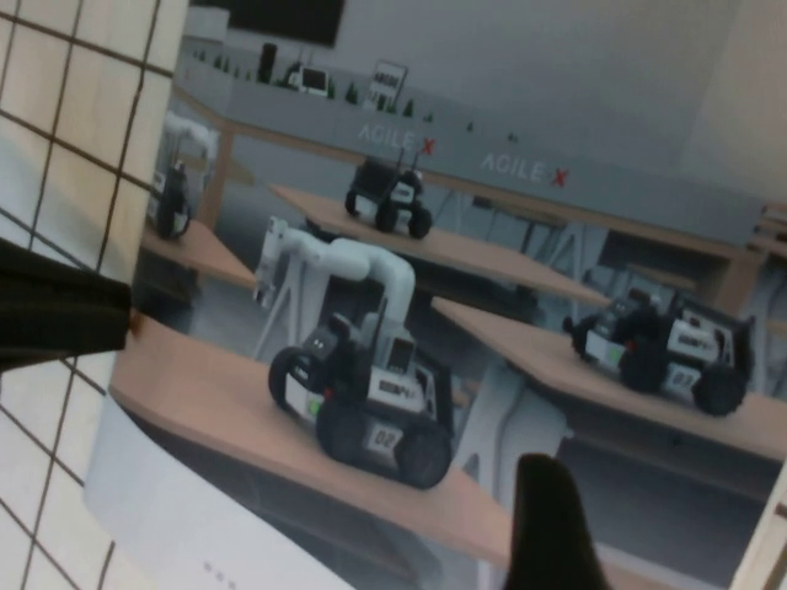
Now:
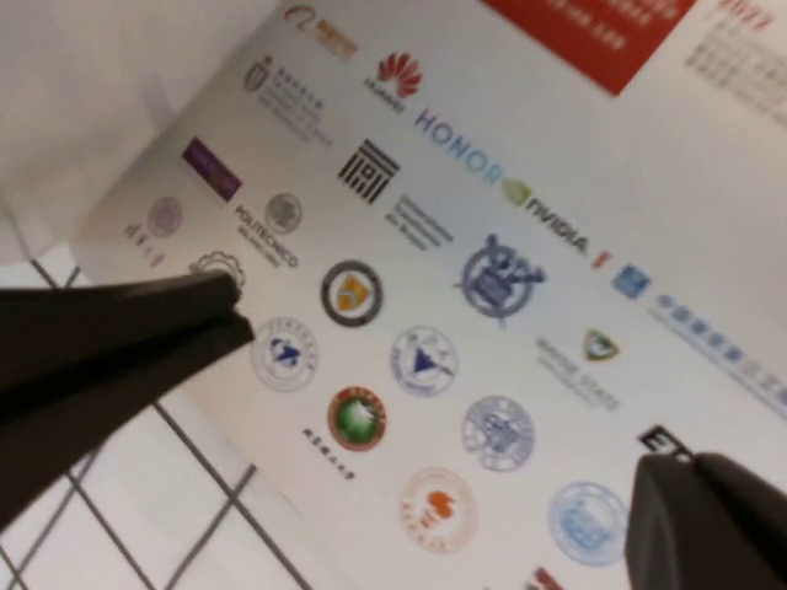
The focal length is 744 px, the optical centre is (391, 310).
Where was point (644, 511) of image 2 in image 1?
on the gripper
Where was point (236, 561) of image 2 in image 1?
out of view
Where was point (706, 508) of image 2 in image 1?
on the gripper
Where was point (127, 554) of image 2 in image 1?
out of view
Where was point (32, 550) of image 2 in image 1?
out of view
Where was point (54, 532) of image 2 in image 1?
out of view
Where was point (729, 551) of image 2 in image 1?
on the gripper
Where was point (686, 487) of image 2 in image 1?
on the gripper
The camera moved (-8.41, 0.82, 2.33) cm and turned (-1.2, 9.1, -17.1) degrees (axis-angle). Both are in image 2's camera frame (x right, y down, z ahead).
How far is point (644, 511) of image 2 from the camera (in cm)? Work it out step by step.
Same point in image 1: it moves with the camera, so can't triangulate
Depth ≈ 11.1 cm
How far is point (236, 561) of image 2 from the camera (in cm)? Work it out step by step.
Same point in image 1: out of view, so can't triangulate
Depth ≈ 21.4 cm
